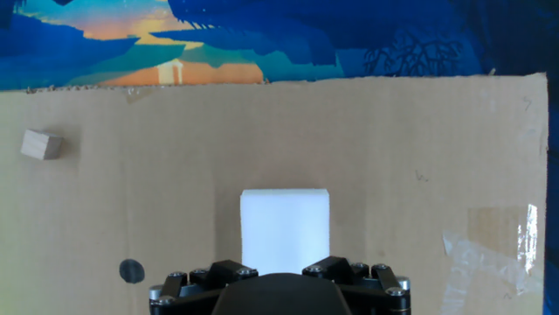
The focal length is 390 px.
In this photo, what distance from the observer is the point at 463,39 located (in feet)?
1.07

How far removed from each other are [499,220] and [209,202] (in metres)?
0.25

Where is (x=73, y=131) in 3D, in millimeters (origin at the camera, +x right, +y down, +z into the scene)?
(-179, -27, 339)

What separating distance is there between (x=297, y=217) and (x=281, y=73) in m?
0.12

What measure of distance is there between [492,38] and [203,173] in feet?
0.87

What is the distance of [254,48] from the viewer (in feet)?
1.09

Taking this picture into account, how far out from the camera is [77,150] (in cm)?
34.0

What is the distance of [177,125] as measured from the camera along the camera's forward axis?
33.6cm

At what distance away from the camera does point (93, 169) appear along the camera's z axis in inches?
13.41

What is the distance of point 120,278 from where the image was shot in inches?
13.65

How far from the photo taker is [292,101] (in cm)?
33.1

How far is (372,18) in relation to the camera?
0.33 meters

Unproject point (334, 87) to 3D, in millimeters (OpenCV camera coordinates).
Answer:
(43, -63, 329)

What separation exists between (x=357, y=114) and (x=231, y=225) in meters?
0.14

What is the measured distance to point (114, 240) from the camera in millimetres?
344

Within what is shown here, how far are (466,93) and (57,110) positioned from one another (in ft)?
1.13

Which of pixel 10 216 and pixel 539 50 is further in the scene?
pixel 10 216

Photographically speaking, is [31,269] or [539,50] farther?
[31,269]

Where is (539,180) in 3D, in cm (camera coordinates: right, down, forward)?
(21.4, 1.5, 33.0)

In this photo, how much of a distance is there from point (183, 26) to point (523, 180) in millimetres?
312
